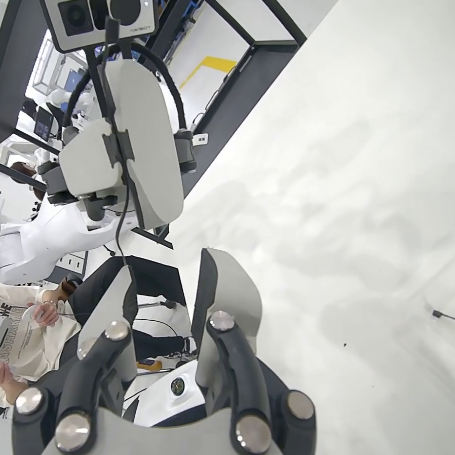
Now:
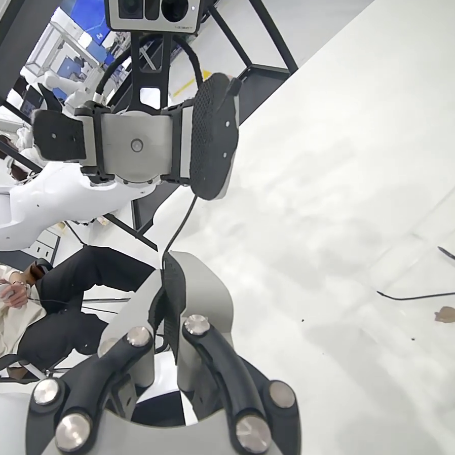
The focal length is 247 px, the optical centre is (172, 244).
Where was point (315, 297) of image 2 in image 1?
[357, 314]
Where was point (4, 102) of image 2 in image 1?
[14, 130]
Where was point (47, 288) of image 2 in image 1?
[79, 302]
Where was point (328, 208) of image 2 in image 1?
[362, 203]
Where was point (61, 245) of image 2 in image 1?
[89, 256]
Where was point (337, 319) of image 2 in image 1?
[386, 342]
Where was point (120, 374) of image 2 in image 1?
on the gripper
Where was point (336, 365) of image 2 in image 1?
[389, 398]
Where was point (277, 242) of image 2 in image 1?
[305, 248]
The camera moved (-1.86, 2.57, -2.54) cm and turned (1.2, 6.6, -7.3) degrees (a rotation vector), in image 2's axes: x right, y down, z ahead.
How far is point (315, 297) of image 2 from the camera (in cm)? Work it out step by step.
Match in image 1: (357, 314)
Lens distortion: too large to triangulate
Depth by eye ≈ 22.0 cm
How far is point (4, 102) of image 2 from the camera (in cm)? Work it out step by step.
Match in image 1: (14, 130)
Lens distortion: too large to triangulate
Depth by eye ≈ 73.4 cm
